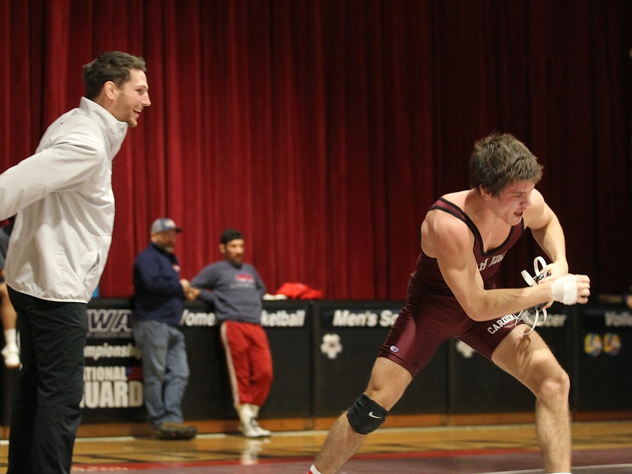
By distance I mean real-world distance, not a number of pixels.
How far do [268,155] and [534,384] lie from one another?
1207 cm

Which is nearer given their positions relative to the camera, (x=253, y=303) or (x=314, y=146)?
(x=253, y=303)

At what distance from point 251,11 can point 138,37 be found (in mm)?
1755

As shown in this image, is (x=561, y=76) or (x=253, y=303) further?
(x=561, y=76)

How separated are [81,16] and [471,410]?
5490 millimetres

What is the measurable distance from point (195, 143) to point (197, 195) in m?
0.56

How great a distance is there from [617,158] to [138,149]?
23.7ft

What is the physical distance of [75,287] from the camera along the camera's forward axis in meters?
6.37

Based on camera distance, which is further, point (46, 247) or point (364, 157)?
point (364, 157)

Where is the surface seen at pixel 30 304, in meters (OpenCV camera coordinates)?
(-1.02, 0.24, 6.35)

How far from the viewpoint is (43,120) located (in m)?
17.4

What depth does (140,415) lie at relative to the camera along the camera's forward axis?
15.0 metres

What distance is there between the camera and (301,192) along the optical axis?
65.6ft

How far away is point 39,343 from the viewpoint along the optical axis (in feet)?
20.7

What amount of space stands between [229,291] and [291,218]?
4.45 m

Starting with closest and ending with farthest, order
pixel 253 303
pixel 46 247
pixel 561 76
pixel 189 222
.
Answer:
pixel 46 247 → pixel 253 303 → pixel 189 222 → pixel 561 76

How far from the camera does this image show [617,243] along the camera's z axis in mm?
22645

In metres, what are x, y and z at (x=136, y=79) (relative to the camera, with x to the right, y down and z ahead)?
(-0.68, -0.60, 6.72)

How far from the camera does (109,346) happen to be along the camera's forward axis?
49.0 feet

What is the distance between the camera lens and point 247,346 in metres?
15.3

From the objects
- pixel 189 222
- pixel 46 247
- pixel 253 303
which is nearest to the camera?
pixel 46 247

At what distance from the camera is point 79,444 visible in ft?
45.6

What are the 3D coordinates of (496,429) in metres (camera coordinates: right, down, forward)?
(1.69, 1.80, 16.71)
